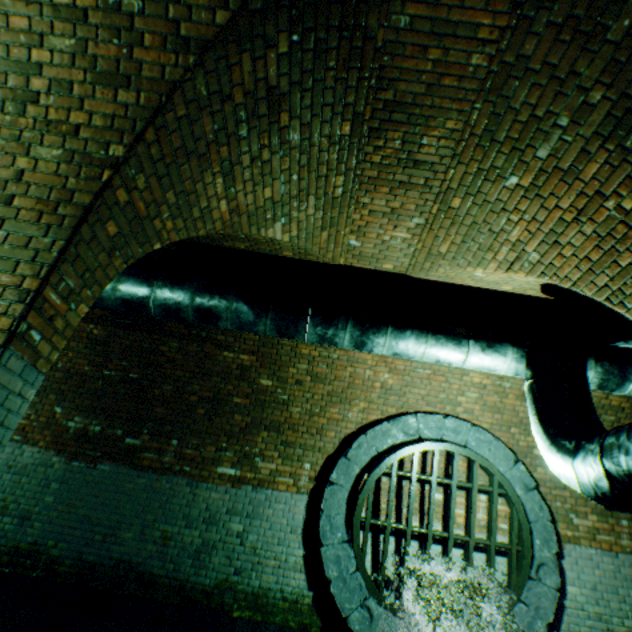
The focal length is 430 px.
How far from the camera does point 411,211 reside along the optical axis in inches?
179

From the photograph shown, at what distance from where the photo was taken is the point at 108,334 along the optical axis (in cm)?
722

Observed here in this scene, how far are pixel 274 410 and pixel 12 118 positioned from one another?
5.41 metres

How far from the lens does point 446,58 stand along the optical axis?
312 centimetres

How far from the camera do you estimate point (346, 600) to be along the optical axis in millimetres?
5961

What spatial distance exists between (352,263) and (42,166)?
3567mm

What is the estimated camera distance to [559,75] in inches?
117

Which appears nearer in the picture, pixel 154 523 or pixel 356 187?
pixel 356 187

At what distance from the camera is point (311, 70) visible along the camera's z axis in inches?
126

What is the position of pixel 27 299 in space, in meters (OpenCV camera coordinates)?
(-1.75, -0.11, 2.56)

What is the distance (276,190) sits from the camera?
13.7 ft

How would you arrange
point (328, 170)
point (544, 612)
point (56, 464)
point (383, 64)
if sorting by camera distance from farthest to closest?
point (56, 464)
point (544, 612)
point (328, 170)
point (383, 64)

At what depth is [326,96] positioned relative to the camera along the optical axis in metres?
3.42

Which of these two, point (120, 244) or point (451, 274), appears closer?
point (120, 244)

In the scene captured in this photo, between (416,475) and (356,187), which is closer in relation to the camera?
(356,187)

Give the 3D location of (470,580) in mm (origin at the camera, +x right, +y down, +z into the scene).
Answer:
(2147, 3682, 6163)

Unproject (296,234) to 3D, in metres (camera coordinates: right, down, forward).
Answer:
(-0.23, -0.95, 4.87)

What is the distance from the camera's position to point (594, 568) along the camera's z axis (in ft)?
21.5

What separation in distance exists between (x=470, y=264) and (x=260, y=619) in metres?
5.51

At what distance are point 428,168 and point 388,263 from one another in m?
1.57

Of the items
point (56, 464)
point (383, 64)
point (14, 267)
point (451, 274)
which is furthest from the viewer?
point (56, 464)

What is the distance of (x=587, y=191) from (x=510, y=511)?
499cm

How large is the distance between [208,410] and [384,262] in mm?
3940
